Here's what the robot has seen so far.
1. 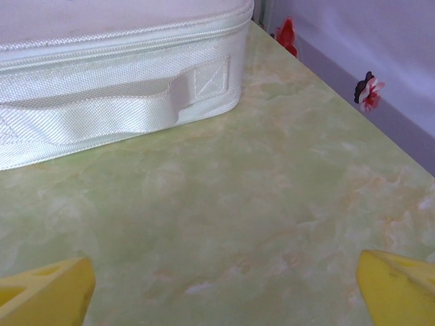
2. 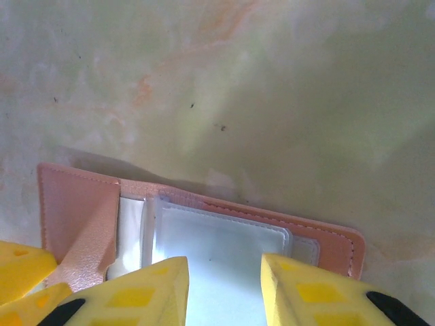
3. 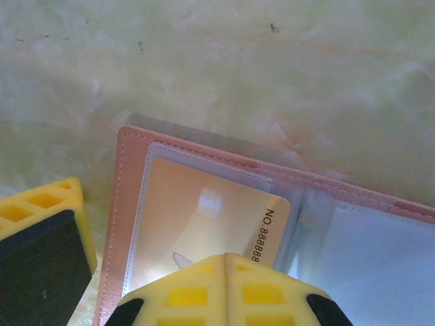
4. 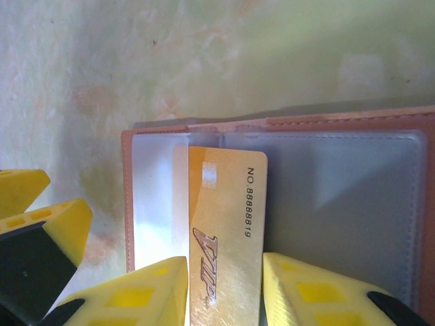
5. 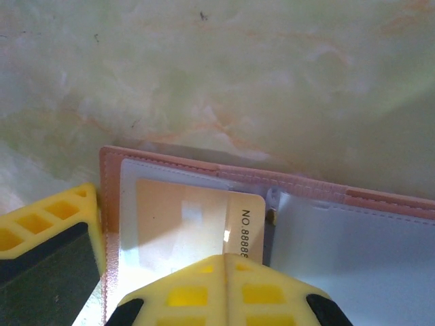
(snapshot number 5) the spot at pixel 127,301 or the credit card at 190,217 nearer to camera I'd say the spot at pixel 127,301.
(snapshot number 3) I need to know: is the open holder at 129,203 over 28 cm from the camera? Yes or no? No
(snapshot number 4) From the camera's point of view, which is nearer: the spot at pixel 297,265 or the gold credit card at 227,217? The spot at pixel 297,265, by the look of it.
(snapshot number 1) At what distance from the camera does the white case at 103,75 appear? That's 17.3 cm.
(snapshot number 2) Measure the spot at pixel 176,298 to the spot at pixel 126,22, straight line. Around 11.7 cm, point to point.
